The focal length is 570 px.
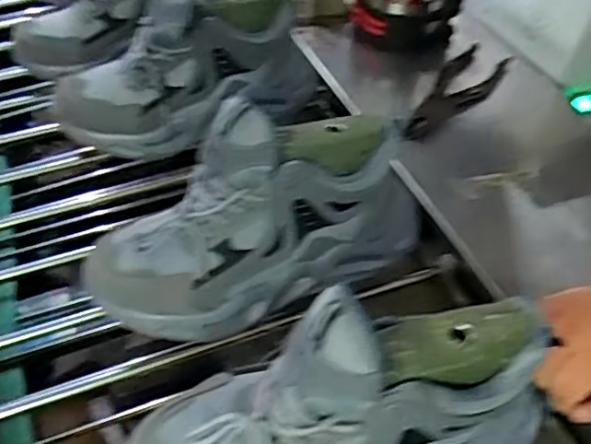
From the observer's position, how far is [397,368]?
1.114ft

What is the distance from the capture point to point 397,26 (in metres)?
0.738

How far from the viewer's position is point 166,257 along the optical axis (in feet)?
1.524

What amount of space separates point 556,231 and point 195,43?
405 mm

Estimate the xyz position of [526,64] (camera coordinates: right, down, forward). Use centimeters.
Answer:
(28.9, -19.8, 74.4)

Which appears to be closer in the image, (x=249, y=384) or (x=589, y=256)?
(x=249, y=384)

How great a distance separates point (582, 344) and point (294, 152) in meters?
0.252

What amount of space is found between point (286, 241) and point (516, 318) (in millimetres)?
193

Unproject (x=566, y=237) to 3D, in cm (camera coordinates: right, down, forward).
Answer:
(25.4, 1.4, 55.9)

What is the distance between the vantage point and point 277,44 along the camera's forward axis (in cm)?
64.5

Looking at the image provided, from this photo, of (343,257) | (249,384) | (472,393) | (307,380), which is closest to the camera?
(307,380)

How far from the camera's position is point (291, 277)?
50.8 cm

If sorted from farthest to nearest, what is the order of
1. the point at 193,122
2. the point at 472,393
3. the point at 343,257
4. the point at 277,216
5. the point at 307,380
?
1. the point at 193,122
2. the point at 343,257
3. the point at 277,216
4. the point at 472,393
5. the point at 307,380

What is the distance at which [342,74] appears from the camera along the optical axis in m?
0.784

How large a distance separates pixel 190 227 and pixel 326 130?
138 millimetres

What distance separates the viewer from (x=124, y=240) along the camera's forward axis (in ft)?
1.542

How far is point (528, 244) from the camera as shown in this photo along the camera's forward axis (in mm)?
556

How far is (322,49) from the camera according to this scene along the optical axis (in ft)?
2.525

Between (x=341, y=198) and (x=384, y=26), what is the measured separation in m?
0.348

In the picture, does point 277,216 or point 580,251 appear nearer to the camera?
point 277,216

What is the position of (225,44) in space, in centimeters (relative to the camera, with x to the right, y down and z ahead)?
(-7.7, -19.2, 61.9)

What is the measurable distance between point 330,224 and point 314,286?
63 mm

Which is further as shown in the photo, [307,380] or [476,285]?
[476,285]
